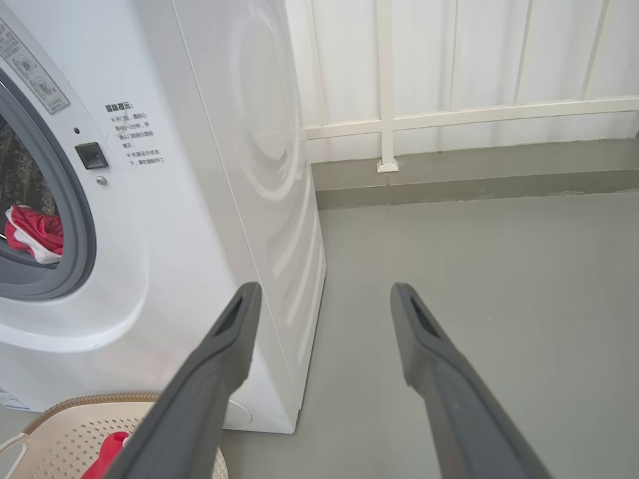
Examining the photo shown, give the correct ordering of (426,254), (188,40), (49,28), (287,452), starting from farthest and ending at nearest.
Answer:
(426,254), (287,452), (188,40), (49,28)

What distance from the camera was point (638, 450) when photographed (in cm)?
41.7

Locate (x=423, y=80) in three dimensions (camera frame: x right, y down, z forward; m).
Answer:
(0.332, -0.509, 1.037)

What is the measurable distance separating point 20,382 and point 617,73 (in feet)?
5.35

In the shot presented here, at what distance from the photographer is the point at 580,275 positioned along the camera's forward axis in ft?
2.27

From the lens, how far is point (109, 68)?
0.714 feet

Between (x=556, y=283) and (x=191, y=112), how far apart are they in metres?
0.76

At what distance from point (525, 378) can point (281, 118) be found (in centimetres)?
57.2

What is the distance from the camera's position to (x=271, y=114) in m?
0.45

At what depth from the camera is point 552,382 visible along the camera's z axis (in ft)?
1.69

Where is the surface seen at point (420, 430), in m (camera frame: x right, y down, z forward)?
(0.153, 0.289, 0.490)

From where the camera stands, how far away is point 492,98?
1.04 metres

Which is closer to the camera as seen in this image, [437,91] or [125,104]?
[125,104]

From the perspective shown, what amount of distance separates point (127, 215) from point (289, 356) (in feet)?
0.97

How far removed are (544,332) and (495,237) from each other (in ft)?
1.02

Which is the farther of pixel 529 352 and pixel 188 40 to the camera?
pixel 529 352

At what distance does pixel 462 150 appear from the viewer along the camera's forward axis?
1.18 metres

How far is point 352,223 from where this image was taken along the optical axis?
101.2 centimetres

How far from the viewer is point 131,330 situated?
1.259ft

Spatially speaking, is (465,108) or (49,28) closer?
(49,28)

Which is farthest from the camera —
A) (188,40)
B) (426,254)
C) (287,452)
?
(426,254)

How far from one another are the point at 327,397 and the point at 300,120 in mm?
500

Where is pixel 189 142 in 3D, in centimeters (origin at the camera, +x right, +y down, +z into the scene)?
(-10.2, -7.7, 25.4)
